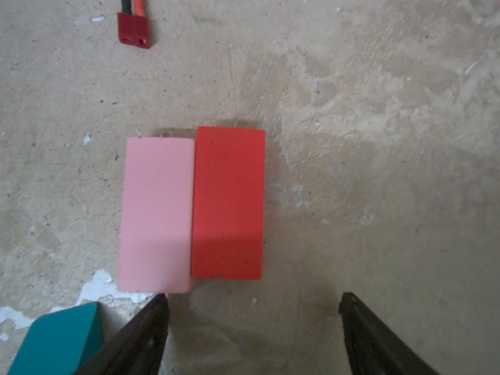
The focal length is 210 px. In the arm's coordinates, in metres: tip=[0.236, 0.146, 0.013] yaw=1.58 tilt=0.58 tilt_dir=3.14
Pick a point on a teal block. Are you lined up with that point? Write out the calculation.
Teal block: at (61, 337)
Going straight down, the gripper lands at: (251, 301)
Gap right in the image: about -0.080 m
Gap up in the image: about -0.009 m
Image right, in the arm's axes = (cos(yaw), sin(yaw)) = (cos(1.58), sin(1.58)) = (-0.009, 1.000)
Image up, in the arm's axes = (-sin(yaw), cos(yaw)) = (-1.000, -0.009)
Move = gap right * image right + gap up * image up = -0.080 * (-0.009, 1.000) + (-0.009) * (-1.000, -0.009) = (0.010, -0.080) m
Goal = tip + move = (0.236, 0.146) + (0.010, -0.080) = (0.246, 0.066) m
Distance to move = sqrt(0.010^2 + (-0.080)^2) = 0.081 m
Lined up (within 0.02 m)? 0.081 >= 0.02, so no
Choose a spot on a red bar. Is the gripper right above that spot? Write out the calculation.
Red bar: at (227, 202)
Going straight down, the gripper lands at: (251, 301)
Gap right in the image: about -0.011 m
Gap up in the image: about 0.043 m
Image right, in the arm's axes = (cos(yaw), sin(yaw)) = (cos(1.58), sin(1.58)) = (-0.009, 1.000)
Image up, in the arm's axes = (-sin(yaw), cos(yaw)) = (-1.000, -0.009)
Move = gap right * image right + gap up * image up = -0.011 * (-0.009, 1.000) + 0.043 * (-1.000, -0.009) = (-0.043, -0.011) m
Goal = tip + move = (0.236, 0.146) + (-0.043, -0.011) = (0.193, 0.135) m
Distance to move = sqrt((-0.043)^2 + (-0.011)^2) = 0.044 m
Lined up (within 0.02 m)? 0.044 >= 0.02, so no
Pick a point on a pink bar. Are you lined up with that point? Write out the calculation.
Pink bar: at (155, 214)
Going straight down, the gripper lands at: (251, 301)
Gap right in the image: about -0.040 m
Gap up in the image: about 0.038 m
Image right, in the arm's axes = (cos(yaw), sin(yaw)) = (cos(1.58), sin(1.58)) = (-0.009, 1.000)
Image up, in the arm's axes = (-sin(yaw), cos(yaw)) = (-1.000, -0.009)
Move = gap right * image right + gap up * image up = -0.040 * (-0.009, 1.000) + 0.038 * (-1.000, -0.009) = (-0.038, -0.040) m
Goal = tip + move = (0.236, 0.146) + (-0.038, -0.040) = (0.198, 0.106) m
Distance to move = sqrt((-0.038)^2 + (-0.040)^2) = 0.055 m
Lined up (within 0.02 m)? 0.055 >= 0.02, so no
